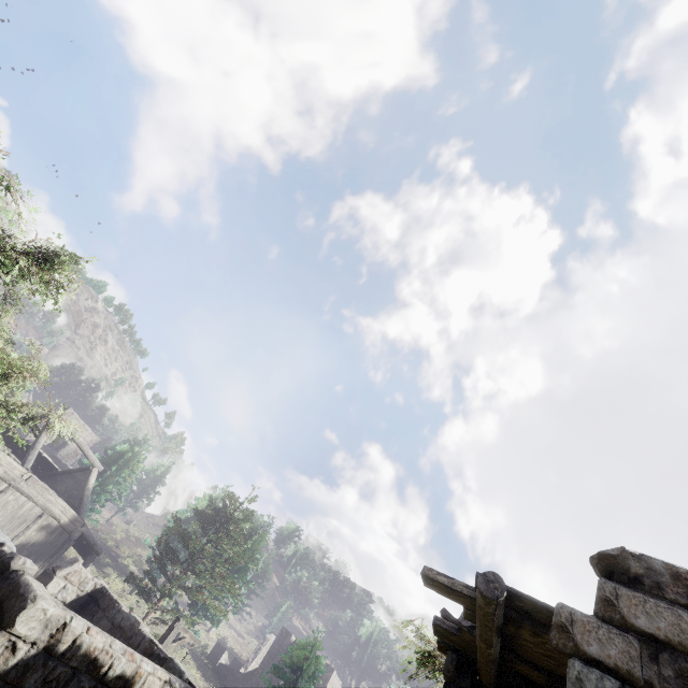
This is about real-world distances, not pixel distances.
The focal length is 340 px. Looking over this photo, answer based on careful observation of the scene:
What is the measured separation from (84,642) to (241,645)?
56971mm

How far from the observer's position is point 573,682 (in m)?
2.91

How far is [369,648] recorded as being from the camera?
6062cm

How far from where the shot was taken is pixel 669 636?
9.89ft

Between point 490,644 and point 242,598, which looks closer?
point 490,644

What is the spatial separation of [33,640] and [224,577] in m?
18.8

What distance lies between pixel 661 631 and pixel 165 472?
66.8m

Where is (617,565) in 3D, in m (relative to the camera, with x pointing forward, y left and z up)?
(3.51, -2.79, -2.26)

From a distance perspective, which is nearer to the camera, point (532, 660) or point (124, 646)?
point (532, 660)

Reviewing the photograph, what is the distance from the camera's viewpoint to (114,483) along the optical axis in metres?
30.9

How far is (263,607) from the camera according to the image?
248 feet

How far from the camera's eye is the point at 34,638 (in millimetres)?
4992

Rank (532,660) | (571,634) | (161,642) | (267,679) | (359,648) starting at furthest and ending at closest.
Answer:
(359,648) → (267,679) → (161,642) → (532,660) → (571,634)

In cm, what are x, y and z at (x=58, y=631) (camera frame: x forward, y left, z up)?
(523, 434, -437)

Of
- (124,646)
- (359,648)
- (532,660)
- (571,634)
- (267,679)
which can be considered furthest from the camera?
(359,648)

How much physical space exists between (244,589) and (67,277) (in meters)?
32.5

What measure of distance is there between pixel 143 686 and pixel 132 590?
3463 cm

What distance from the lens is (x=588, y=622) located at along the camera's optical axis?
3.21 m

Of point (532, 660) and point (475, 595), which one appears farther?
point (532, 660)

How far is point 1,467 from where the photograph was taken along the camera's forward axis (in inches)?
667

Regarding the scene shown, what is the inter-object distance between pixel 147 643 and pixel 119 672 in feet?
13.2

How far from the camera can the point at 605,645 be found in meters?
3.07

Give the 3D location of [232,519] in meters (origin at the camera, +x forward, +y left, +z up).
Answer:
(22.06, 7.14, -11.27)
